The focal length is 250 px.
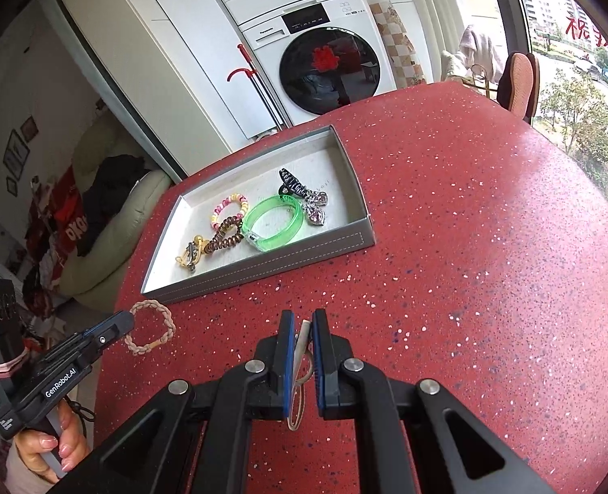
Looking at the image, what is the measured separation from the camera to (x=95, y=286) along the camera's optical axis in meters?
1.001

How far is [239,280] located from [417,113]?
0.373m

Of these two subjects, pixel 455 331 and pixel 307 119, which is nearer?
pixel 455 331

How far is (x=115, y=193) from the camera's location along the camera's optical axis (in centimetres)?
98.6

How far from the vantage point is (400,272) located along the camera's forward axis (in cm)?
19.6

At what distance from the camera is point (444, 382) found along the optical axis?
130mm

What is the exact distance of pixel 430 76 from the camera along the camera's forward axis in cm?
100.6

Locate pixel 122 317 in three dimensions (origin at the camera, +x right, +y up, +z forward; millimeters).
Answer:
(-158, -60, 167)

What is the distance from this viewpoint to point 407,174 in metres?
0.261

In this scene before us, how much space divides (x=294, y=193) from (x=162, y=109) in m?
0.925

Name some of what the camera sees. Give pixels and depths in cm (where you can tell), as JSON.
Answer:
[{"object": "shoe", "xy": [520, 80]}, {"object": "tray", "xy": [267, 268], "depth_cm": 23.7}, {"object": "gold ring", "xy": [302, 367]}]

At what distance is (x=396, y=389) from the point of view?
0.063 m

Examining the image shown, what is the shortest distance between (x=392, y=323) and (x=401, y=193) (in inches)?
5.60

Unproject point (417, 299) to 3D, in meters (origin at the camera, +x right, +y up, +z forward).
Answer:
(0.088, -0.040, 0.175)

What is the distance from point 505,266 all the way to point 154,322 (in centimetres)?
40.1

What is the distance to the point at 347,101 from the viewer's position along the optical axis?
111.1 cm

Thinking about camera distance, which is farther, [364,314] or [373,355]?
[364,314]

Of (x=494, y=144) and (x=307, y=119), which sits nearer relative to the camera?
(x=494, y=144)
